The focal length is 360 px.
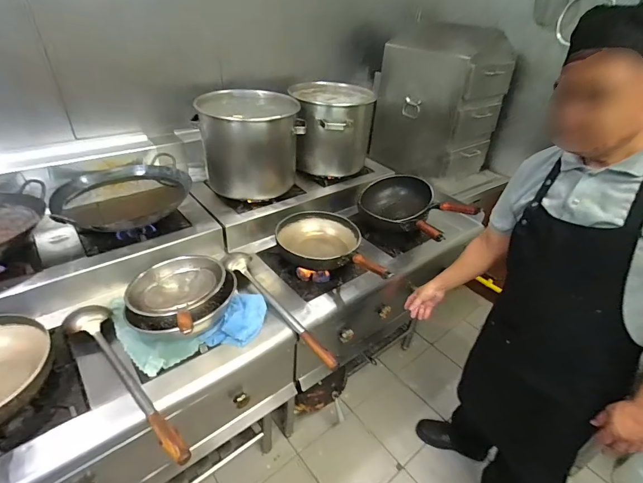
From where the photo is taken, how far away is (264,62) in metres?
1.69

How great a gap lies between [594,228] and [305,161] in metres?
1.01

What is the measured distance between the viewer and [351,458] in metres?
1.47

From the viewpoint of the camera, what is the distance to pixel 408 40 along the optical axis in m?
1.58

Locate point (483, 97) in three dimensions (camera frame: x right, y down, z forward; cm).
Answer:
(68.2, -60.6, 150.7)

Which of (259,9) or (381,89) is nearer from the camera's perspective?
(259,9)

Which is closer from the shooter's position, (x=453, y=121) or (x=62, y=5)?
(x=62, y=5)

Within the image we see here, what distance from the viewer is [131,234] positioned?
1.21 metres

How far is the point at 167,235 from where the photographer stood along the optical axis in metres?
1.14

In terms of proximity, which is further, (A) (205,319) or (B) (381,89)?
(B) (381,89)

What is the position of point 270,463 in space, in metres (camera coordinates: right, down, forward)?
(-0.207, 0.887, 1.426)

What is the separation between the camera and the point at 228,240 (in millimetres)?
1224

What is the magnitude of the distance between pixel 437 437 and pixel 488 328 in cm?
77.2

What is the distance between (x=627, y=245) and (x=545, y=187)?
0.674 feet

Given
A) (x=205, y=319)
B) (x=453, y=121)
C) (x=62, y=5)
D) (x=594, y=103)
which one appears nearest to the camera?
(x=594, y=103)

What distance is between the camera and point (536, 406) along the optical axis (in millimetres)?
963

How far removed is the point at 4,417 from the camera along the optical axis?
67.1 centimetres

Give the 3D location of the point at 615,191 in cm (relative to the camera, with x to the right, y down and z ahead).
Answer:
(59.7, -10.1, 72.6)

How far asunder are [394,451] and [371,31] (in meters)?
1.88

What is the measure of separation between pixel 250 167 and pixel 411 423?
1.32m

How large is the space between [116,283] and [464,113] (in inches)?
57.99

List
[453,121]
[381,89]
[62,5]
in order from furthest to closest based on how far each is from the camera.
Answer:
1. [381,89]
2. [453,121]
3. [62,5]

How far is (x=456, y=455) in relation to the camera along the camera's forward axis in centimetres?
146.2
